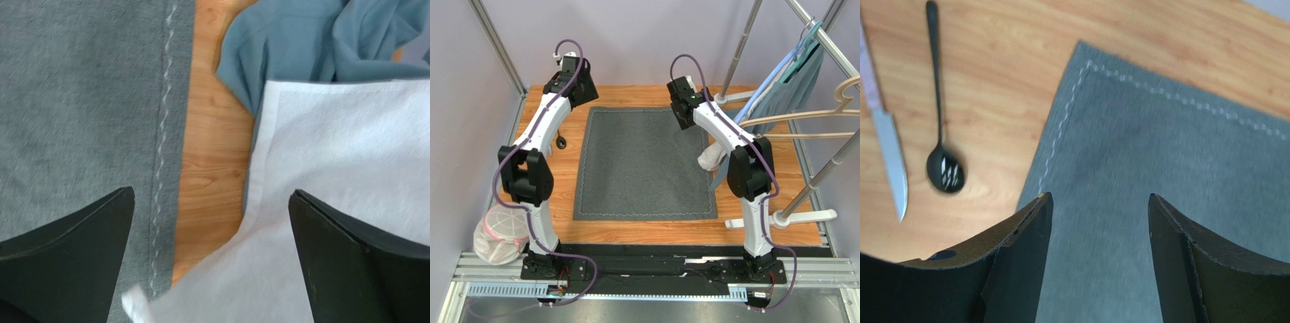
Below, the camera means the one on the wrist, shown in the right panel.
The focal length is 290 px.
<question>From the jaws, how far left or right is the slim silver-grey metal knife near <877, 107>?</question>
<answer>9.4in to the left, more or less.</answer>
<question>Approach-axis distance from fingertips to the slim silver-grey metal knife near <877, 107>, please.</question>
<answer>Around 6.2in to go.</answer>
